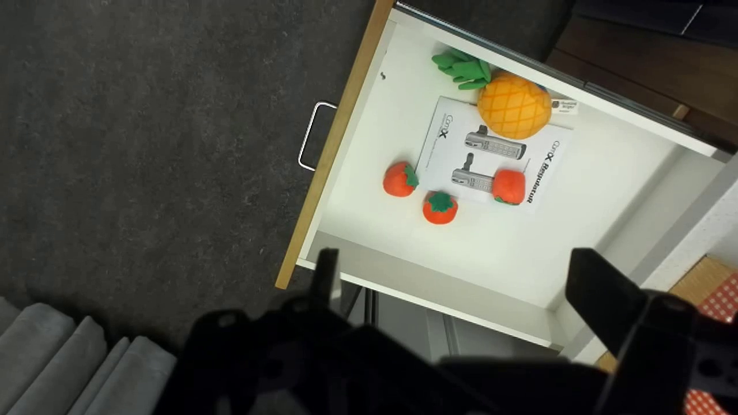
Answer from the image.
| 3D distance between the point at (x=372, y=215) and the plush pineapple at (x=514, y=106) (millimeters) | 290 |
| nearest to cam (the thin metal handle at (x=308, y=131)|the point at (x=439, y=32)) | point at (x=439, y=32) |
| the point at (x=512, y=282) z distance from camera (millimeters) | 773 |
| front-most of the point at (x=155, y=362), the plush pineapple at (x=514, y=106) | plush pineapple at (x=514, y=106) |
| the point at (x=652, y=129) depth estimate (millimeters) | 542 |
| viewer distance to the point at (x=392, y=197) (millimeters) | 699 |
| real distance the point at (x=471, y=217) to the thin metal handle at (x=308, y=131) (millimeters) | 837 |
